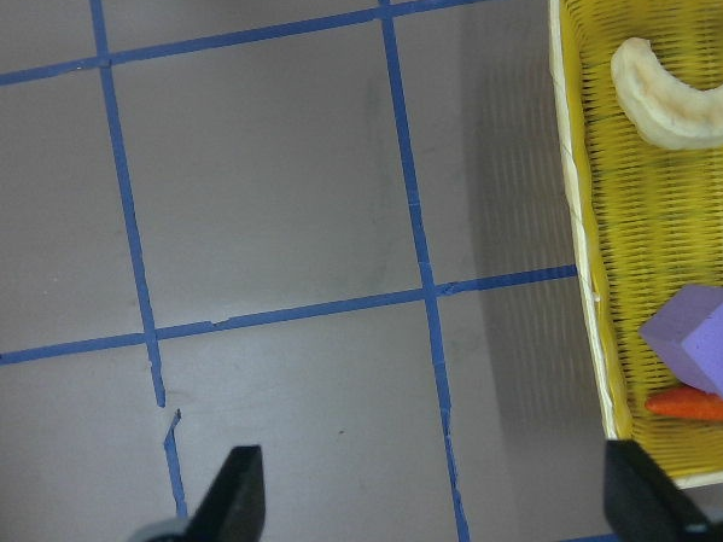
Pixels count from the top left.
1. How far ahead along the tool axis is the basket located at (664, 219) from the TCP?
31.3 centimeters
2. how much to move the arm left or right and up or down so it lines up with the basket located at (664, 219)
Right: 21.3 centimeters and up: 5.5 centimeters
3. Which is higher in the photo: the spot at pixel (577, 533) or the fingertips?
The fingertips
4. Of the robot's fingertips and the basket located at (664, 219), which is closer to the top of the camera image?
The basket located at (664, 219)
